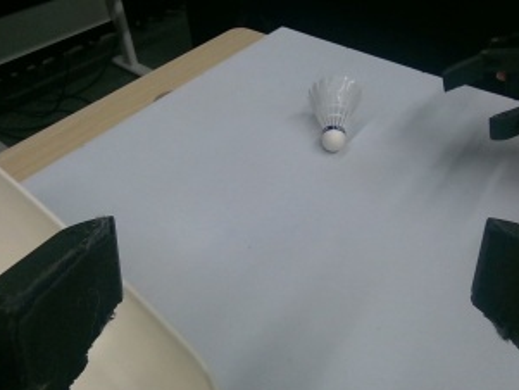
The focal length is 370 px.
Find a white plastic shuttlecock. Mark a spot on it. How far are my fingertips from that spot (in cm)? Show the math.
Where the fingertips would meet: at (297, 228), depth ~ 11.2 cm
White plastic shuttlecock: at (335, 92), depth ~ 42.4 cm
Forward = object depth - fingertip depth = 42.4 - 11.2 = 31.2 cm
Right of the fingertips ~ 7.3 cm
Down from the fingertips ~ -13.6 cm
Total distance = sqrt(forward**2 + right**2 + down**2) = sqrt(31.2**2 + 7.3**2 + (-13.6)**2) = 34.8 cm
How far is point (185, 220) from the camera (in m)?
0.363
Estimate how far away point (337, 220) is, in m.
0.359
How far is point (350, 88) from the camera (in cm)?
42.5
